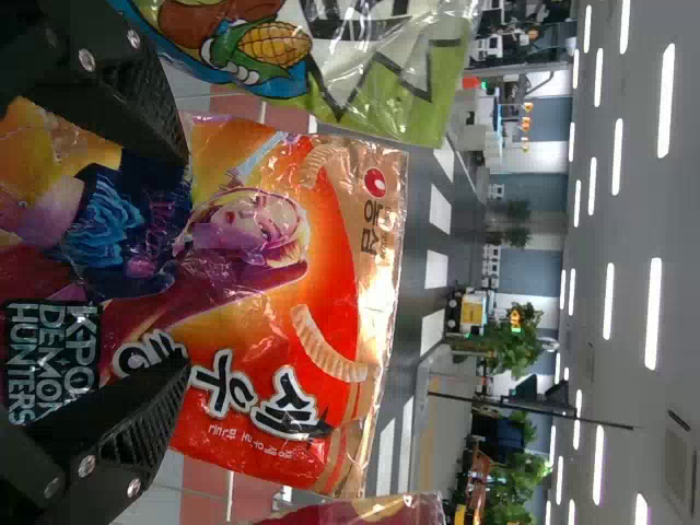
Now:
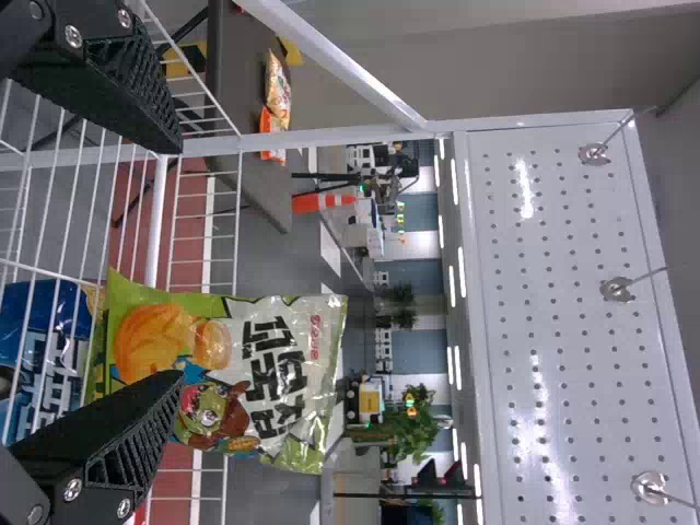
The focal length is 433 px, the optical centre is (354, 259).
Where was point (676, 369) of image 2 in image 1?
out of view
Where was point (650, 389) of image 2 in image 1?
out of view
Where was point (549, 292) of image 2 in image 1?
out of view
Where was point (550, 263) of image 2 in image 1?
out of view
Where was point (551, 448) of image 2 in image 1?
out of view
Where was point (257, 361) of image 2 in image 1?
out of view
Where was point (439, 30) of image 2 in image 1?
out of view
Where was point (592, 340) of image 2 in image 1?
out of view
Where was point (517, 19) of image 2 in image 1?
out of view
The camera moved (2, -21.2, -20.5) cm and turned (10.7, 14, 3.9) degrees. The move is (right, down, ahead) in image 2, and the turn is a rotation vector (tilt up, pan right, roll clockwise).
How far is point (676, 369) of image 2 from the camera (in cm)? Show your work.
In image 1: out of view, so can't triangulate
Estimated depth ≈ 41.4 cm
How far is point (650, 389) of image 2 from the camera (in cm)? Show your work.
In image 1: out of view, so can't triangulate
Estimated depth ≈ 40.7 cm
